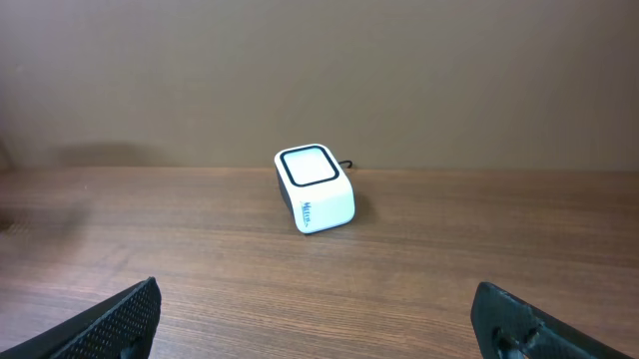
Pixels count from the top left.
Let me check the distance from the spot at pixel (104, 242) to the spot at pixel (590, 291). [meters]
0.611 m
Let me check the distance from the spot at pixel (265, 52) to the spot at pixel (219, 104). [meters]
0.146 m
Let me check the distance from the spot at pixel (363, 144) to the spot at pixel (204, 51). [meters]
0.347 m
How far does the camera sit from the spot at pixel (219, 104)? [meters]
0.648 m
Is the spot at pixel (265, 52) in excess of 0.97 m from the lens?
No
